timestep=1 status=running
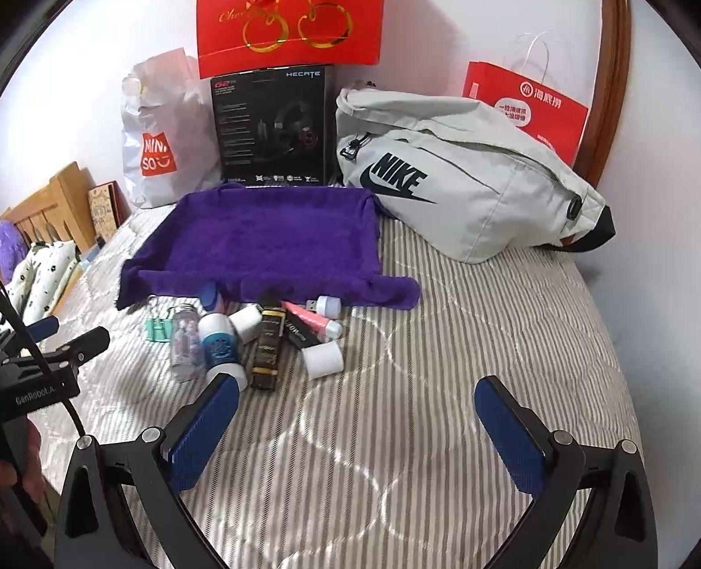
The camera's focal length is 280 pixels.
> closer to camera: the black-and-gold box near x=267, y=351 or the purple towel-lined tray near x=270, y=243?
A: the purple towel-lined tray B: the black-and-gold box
B: the black-and-gold box
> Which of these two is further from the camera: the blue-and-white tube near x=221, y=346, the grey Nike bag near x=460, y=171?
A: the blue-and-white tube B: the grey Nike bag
B: the grey Nike bag
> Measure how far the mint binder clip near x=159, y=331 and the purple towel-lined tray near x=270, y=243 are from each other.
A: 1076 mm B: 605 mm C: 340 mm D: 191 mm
D: 191 mm
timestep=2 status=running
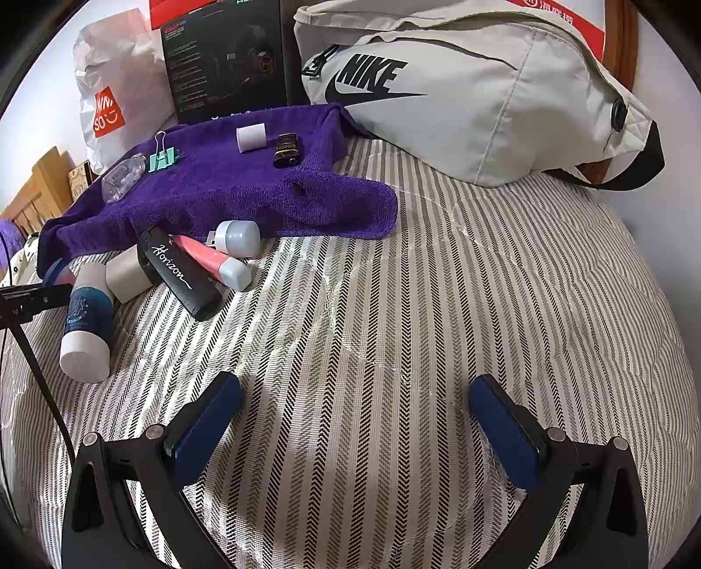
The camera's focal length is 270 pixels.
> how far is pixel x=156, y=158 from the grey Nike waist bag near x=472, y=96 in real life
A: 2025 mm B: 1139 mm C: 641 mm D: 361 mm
D: 361 mm
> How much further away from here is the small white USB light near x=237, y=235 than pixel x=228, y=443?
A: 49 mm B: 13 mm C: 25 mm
A: 49 mm
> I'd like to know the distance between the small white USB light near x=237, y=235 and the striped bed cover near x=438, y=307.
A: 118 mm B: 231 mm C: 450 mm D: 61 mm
A: 118 mm
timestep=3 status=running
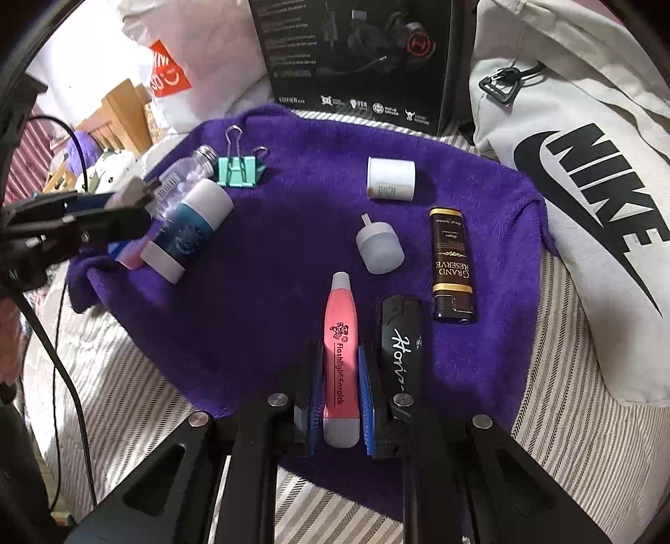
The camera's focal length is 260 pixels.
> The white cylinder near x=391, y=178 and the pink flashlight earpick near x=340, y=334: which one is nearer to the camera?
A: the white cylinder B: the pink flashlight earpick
B: the pink flashlight earpick
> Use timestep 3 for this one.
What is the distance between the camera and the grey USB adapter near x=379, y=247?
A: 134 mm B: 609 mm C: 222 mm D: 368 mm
A: 134 mm
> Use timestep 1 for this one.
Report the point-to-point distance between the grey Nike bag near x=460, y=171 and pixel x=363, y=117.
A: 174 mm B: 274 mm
A: 174 mm
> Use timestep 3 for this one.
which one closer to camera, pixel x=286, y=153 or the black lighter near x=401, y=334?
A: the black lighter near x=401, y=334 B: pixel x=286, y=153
A: the black lighter near x=401, y=334
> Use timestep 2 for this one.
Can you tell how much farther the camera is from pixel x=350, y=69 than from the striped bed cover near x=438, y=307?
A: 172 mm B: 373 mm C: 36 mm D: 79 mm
D: 79 mm
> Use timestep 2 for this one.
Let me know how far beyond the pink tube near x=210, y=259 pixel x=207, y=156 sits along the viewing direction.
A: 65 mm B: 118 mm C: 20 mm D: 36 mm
B: 118 mm
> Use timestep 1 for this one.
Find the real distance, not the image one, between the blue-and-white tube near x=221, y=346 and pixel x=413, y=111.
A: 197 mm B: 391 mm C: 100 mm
B: 391 mm
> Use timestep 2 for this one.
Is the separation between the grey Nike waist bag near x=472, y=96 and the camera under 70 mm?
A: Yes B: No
B: No
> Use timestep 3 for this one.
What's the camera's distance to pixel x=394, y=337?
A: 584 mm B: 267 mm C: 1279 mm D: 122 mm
D: 122 mm
